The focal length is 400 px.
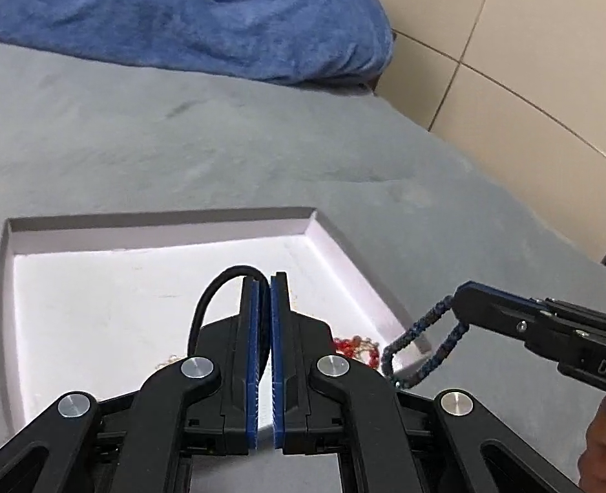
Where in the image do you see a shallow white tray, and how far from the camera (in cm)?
[163,227], 31.7 cm

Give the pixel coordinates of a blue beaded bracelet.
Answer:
[422, 343]

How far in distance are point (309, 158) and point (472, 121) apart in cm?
106.9

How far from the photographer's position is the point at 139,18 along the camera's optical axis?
70.5 cm

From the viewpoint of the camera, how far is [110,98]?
529 mm

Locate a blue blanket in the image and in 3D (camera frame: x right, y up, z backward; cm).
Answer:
(137,0), at (-35.4, 52.5, -68.7)

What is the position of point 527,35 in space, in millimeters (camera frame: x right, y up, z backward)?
(828, 707, -1109)

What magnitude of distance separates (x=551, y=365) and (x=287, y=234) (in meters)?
0.348

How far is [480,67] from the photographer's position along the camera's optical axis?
1.301m

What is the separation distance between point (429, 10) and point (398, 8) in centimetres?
19.8

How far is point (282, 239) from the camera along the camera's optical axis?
15.64 inches

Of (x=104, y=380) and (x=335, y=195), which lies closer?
(x=104, y=380)

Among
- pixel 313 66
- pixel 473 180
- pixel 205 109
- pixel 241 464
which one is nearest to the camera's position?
pixel 241 464

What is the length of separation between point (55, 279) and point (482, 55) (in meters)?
1.540

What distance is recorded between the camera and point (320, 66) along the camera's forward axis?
0.897 metres

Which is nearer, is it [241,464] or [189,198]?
[241,464]

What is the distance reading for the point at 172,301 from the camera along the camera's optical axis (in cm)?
29.0

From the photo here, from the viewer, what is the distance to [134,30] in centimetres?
71.1

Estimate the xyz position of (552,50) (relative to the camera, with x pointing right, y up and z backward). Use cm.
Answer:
(87.9, 62.3, -104.6)

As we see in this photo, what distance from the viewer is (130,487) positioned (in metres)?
0.050
